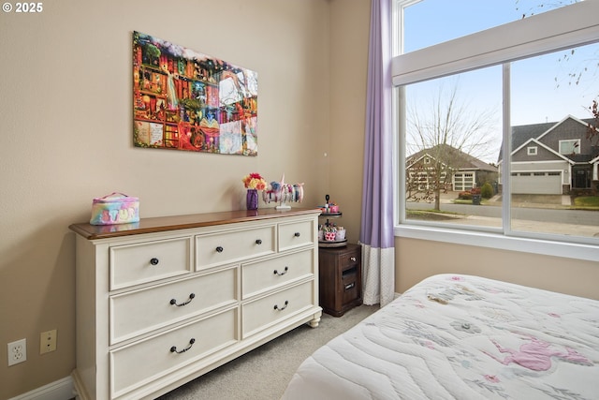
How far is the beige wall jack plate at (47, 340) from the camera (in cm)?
163.4
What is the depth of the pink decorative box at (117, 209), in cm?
160.8
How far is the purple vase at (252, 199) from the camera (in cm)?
247.7
